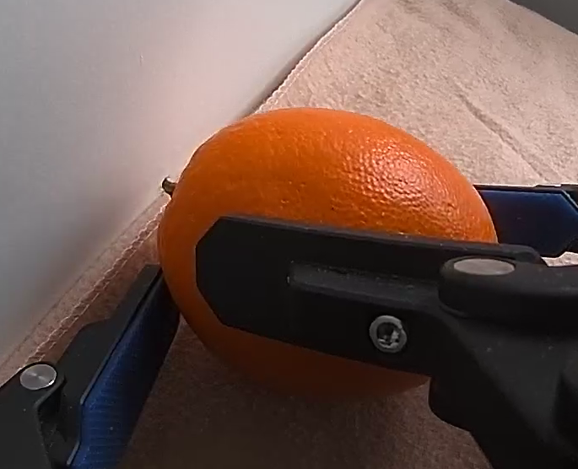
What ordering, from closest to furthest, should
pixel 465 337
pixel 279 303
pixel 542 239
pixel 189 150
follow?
pixel 465 337, pixel 279 303, pixel 542 239, pixel 189 150

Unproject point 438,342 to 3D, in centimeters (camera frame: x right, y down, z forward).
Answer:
(1.8, 1.4, 6.3)

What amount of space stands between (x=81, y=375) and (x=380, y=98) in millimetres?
162

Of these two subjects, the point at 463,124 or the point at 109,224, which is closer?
the point at 109,224

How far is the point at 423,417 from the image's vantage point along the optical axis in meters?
0.131

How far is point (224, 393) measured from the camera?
12.6 centimetres

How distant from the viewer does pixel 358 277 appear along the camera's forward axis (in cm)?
7.4

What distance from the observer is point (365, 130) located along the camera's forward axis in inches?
4.02

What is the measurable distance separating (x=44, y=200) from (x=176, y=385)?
0.056 meters

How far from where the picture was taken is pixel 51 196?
3.94 inches

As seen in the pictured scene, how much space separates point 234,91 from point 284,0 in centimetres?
3.5

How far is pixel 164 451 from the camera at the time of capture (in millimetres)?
115

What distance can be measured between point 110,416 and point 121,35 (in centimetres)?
7.1

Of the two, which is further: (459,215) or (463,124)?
(463,124)

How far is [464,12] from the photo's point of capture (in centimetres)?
26.1

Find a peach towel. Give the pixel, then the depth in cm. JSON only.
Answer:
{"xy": [515, 97], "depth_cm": 22.4}

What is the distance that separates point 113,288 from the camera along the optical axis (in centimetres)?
13.0

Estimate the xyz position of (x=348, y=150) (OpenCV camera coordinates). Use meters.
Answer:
(0.011, -0.016, 0.098)
